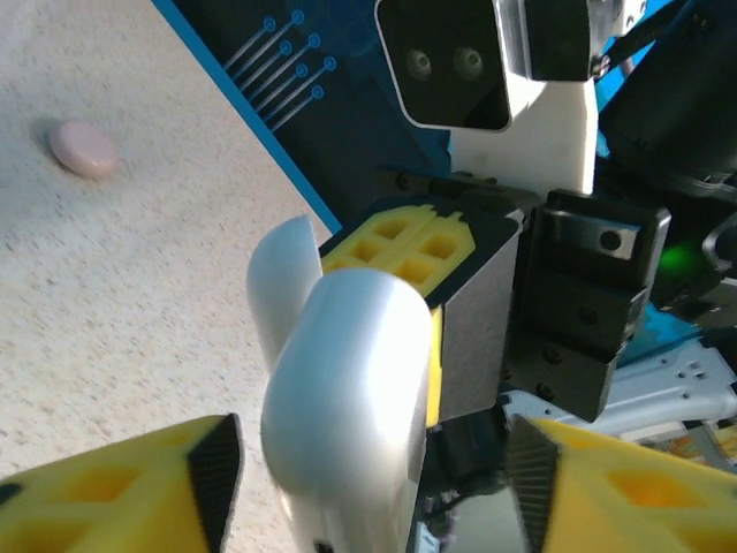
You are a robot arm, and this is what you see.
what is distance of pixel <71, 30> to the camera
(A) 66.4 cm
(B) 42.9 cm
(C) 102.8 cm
(B) 42.9 cm

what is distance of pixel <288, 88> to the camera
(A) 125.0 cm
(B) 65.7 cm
(B) 65.7 cm

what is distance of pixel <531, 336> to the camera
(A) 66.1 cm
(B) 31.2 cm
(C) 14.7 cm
(C) 14.7 cm

